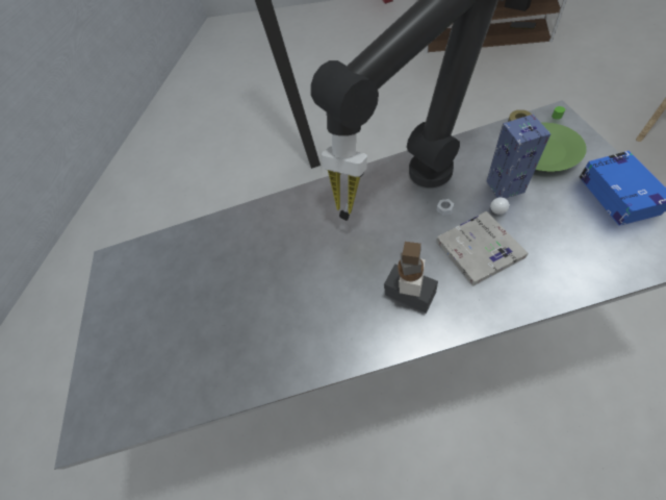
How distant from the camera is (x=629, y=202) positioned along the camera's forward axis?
2.521ft

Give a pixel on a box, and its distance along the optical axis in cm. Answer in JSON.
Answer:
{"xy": [516, 155], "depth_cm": 77.1}

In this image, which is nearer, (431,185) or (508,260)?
(508,260)

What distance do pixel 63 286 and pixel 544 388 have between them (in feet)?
8.019

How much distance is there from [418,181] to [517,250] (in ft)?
1.055

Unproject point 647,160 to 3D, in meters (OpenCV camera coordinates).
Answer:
(1.536, -0.434, 1.643)

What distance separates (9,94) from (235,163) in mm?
1234

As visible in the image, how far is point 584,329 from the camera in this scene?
1312mm

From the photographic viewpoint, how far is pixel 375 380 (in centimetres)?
136.0

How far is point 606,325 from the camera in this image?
51.38 inches

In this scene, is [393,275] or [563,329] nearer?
[393,275]

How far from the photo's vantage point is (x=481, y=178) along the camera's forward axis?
952 millimetres

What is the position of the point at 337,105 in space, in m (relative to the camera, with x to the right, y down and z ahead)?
(0.009, -0.269, 0.629)

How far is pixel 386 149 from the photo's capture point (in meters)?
2.016

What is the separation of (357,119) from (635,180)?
683mm

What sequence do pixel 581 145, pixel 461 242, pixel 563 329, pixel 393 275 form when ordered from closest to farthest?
pixel 393 275 < pixel 461 242 < pixel 581 145 < pixel 563 329

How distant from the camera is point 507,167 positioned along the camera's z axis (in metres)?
0.814

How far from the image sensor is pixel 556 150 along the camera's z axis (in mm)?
949

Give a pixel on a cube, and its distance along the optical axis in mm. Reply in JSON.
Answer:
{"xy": [411, 253], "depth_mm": 633}
